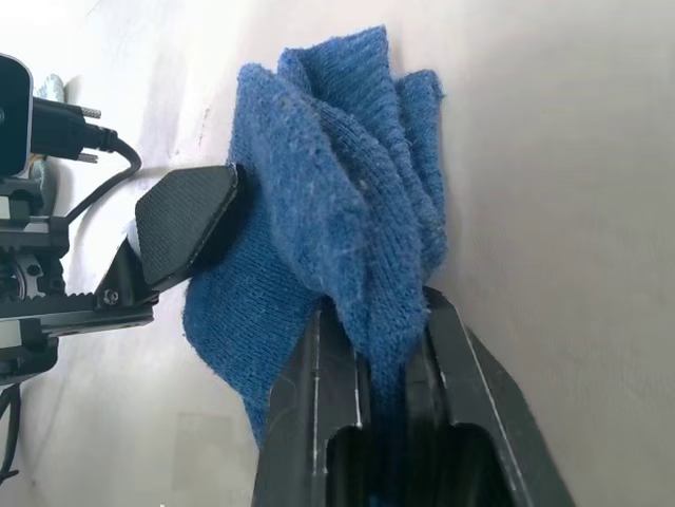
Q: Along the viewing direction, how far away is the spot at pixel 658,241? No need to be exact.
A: 8 cm
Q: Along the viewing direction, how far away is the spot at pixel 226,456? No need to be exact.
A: 14 cm
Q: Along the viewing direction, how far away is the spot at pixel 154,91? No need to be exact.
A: 24 cm
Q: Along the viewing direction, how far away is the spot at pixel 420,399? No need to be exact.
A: 6 cm
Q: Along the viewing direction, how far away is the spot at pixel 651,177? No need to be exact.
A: 8 cm
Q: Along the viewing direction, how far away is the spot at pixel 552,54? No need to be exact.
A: 9 cm
